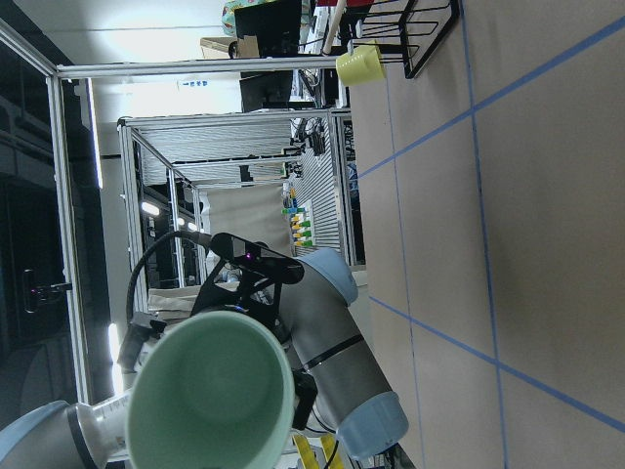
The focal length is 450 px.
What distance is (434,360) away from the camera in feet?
3.194

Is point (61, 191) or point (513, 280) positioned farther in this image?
point (61, 191)

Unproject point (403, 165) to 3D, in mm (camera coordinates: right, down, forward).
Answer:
(211, -156, 1042)

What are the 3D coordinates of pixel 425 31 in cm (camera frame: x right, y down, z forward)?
(21.2, -37.9, 84.7)

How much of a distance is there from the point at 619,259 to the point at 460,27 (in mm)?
450

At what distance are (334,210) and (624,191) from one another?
5.840ft

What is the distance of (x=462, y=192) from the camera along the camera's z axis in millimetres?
770

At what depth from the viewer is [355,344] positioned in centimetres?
49.8

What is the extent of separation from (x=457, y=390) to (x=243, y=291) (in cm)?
61.0

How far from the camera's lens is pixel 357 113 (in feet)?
4.635

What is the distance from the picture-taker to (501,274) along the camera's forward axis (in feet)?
2.202

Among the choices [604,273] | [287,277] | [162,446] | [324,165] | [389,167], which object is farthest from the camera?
[324,165]

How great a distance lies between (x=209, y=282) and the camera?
1.410ft

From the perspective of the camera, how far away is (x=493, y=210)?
2.216ft

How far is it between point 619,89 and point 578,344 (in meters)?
0.281

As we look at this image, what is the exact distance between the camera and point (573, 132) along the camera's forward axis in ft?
1.618

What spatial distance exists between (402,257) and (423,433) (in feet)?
1.412

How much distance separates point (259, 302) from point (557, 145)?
1.266 ft

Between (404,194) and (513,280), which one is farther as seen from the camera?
(404,194)

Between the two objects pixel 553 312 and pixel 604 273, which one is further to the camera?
pixel 553 312

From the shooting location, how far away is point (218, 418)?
0.287 m

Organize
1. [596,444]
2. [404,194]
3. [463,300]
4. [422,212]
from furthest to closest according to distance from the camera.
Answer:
[404,194] > [422,212] > [463,300] > [596,444]

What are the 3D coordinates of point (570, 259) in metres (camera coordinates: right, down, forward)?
(0.298, 0.031, 0.519)
